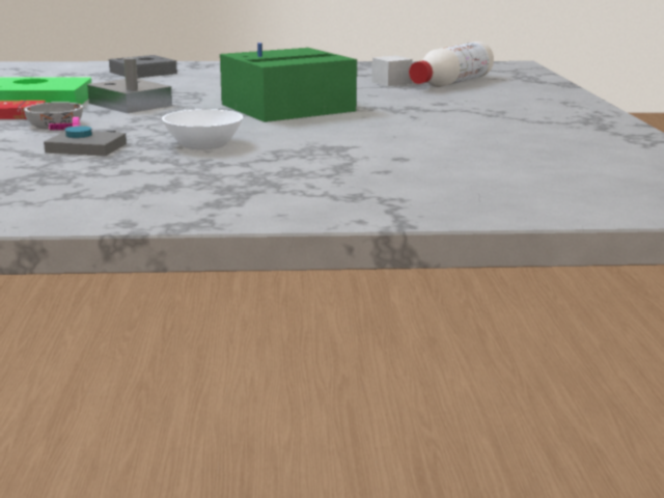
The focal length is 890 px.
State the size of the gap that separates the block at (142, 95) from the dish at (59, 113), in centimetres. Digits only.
6
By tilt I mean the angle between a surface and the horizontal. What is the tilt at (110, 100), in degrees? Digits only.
90
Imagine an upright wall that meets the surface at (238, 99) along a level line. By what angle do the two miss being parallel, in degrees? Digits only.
0
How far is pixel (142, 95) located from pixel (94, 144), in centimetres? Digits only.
21
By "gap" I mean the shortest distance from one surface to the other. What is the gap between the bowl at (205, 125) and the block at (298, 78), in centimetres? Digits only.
8
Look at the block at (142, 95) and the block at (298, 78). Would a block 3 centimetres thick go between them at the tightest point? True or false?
true
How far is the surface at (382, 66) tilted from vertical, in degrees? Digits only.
0
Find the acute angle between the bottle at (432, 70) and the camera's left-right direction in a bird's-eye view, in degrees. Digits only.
52
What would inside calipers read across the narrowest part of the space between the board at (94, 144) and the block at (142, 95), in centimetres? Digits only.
14
